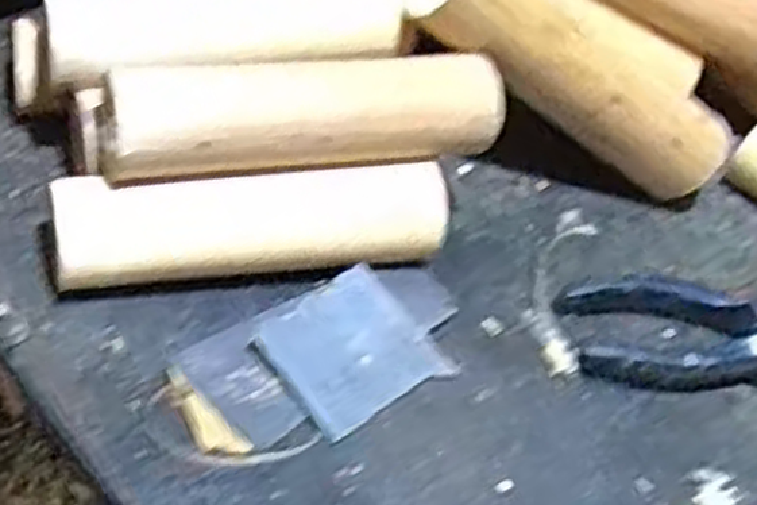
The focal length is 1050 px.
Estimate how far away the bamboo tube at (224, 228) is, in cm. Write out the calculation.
Edges: (48, 236), (450, 220)
Physical span ≈ 18.7 cm
Span in pixels = √((450 - 48)² + (236 - 220)²) = 402 px
Depth = focal length · physical span / span in pixels = 1050 · 18.7 / 402 = 48.8 cm
